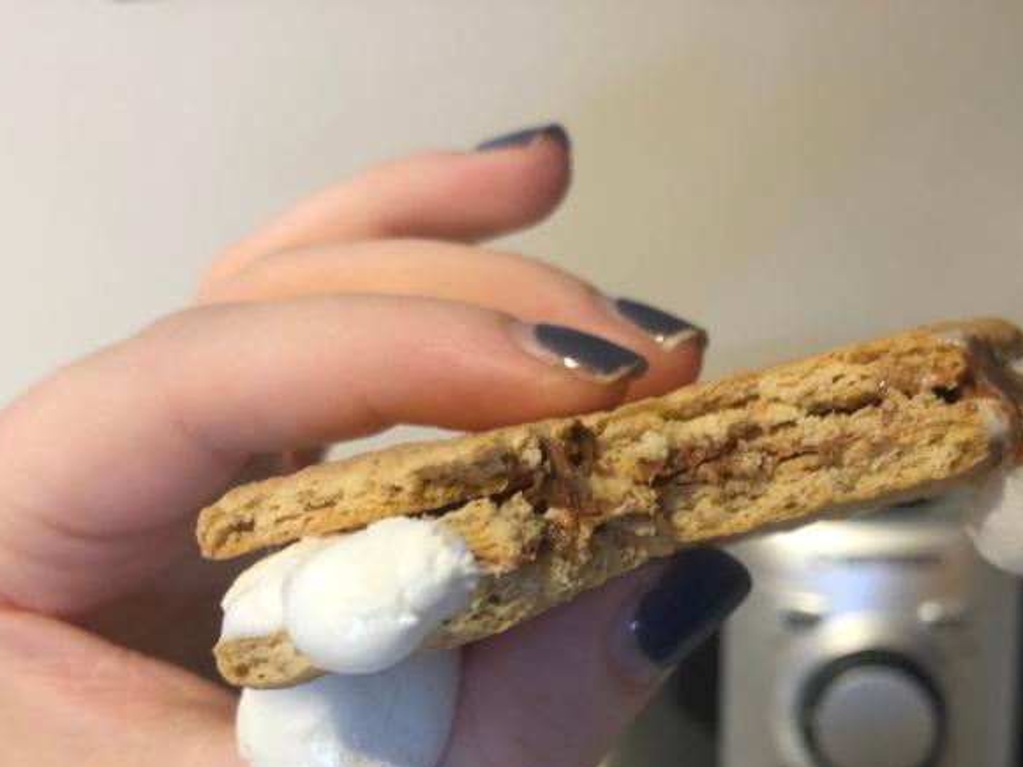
- How distant is the toasted graham cracker @ x=649, y=475 from the melted marshmallow @ x=373, y=683, in centimeters? Number only.
= 3.0
- The surface at x=842, y=388 from the surface at x=231, y=434, distance, in centimeters? Number only.
= 6.6
- What's the distance between the surface at x=711, y=499 and the surface at x=519, y=189, in centimeters? Number only.
= 9.6
- If I'm looking through this camera, how far away is the toasted graham cracker @ x=649, y=475, in centimeters? Number only.
= 17.1
